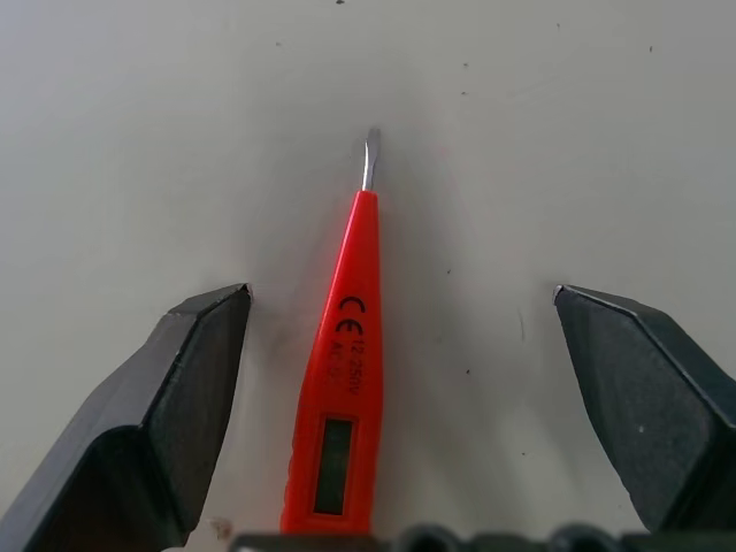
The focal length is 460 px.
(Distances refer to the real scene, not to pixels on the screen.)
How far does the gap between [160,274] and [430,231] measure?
0.205 ft

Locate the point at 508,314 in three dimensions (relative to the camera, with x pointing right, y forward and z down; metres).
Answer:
(0.033, 0.106, 0.009)

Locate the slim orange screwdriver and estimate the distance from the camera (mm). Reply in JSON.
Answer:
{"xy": [344, 335], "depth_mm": 92}

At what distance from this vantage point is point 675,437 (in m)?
0.07

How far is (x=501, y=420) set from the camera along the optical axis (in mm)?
103

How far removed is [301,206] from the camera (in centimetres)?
10.5

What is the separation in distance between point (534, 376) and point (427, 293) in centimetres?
3.1

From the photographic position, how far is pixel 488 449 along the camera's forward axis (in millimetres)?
102

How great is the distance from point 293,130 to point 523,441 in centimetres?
8.9

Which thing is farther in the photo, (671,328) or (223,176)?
(223,176)

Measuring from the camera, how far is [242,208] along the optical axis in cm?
10.5

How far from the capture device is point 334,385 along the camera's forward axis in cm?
9.0

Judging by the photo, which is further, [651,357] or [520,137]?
[520,137]

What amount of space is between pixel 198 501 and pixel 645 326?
78 mm

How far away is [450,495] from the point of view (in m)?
0.10

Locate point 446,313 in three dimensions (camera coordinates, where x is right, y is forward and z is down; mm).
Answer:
(18, 105, 8)

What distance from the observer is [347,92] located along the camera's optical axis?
11.0 cm
